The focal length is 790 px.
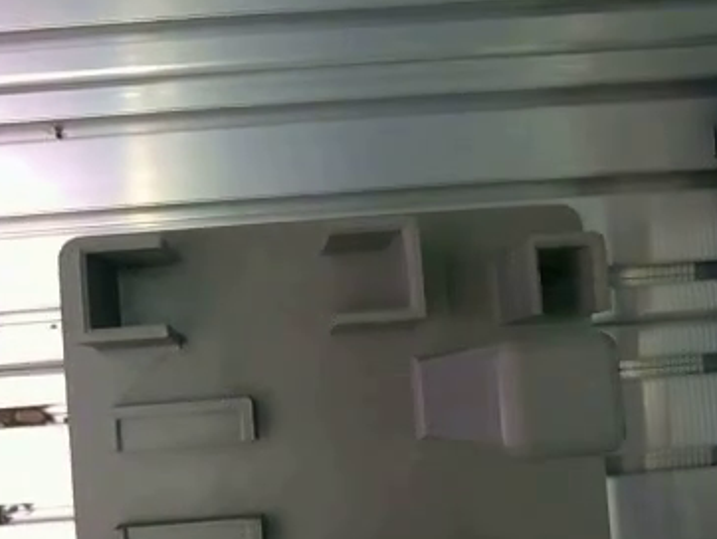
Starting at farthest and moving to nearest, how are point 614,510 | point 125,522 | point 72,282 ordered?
point 614,510
point 125,522
point 72,282

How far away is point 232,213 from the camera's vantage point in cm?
33.1

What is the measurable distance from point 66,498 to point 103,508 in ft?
0.064

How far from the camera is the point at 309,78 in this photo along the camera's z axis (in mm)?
345

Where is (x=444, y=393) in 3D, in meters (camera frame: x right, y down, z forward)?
(0.029, 0.042, 0.267)

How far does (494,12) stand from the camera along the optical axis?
360 mm

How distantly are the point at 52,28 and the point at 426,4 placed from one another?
0.161 meters

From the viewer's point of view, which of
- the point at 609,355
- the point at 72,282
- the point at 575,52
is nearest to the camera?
the point at 609,355

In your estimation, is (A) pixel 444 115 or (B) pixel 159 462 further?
(A) pixel 444 115

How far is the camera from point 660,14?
367 millimetres

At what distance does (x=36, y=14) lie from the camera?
334 millimetres

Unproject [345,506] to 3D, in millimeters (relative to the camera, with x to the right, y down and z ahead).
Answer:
(-5, 96, 311)

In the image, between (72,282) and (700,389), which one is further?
(700,389)

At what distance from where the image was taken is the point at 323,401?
31.6cm

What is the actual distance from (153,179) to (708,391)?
252 mm

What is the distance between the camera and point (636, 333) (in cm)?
34.5

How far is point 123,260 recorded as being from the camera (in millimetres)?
301

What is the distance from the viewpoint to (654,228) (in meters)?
0.352

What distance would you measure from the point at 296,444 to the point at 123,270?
100mm

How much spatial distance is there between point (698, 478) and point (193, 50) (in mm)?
281

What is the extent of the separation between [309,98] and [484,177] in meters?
0.081

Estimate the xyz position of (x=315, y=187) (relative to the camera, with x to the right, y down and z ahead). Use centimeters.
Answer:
(-1.9, -3.4, 33.7)

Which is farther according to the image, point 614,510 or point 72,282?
point 614,510
